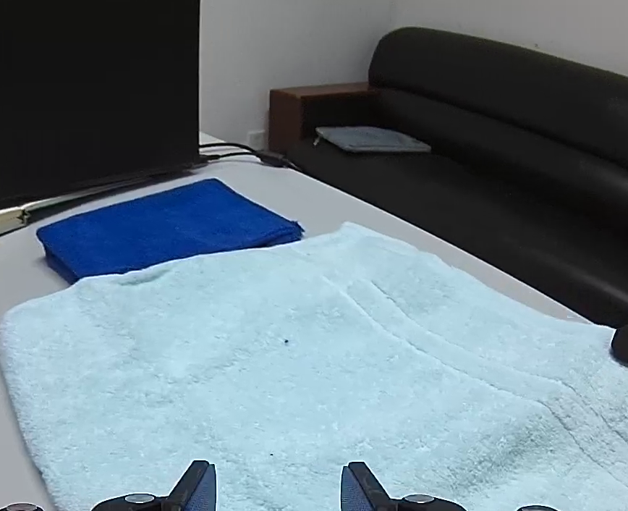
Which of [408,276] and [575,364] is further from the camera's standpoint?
[408,276]

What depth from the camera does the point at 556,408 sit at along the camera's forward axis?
0.23 m

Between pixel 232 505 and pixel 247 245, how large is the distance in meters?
0.21

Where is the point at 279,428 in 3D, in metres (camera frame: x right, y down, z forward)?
(-0.015, 0.078, 0.236)

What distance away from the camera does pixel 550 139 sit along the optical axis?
5.879 ft

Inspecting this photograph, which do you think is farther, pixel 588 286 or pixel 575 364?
pixel 588 286

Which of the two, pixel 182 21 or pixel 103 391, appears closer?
pixel 103 391

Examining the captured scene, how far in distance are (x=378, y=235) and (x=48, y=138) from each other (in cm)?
29.5

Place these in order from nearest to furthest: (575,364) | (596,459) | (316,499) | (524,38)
(316,499) → (596,459) → (575,364) → (524,38)

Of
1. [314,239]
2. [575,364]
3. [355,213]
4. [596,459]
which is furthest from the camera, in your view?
[355,213]

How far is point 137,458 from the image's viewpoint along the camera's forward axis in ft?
0.69

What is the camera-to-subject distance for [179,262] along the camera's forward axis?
0.32m

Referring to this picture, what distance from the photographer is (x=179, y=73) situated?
19.53 inches

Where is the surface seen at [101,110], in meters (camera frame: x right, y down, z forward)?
(-0.189, -0.138, 0.458)

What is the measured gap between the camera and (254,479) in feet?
0.69

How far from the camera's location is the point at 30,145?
1.386 feet

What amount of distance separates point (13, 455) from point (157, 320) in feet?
0.34

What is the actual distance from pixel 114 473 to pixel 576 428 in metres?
0.21

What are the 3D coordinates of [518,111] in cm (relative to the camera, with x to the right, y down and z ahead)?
(75.1, -54.9, 186.9)

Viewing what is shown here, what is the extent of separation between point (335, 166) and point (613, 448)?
1756 mm

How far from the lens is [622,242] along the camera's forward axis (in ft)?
4.83

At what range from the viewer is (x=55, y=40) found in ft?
1.33

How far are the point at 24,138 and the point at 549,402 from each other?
0.44 m
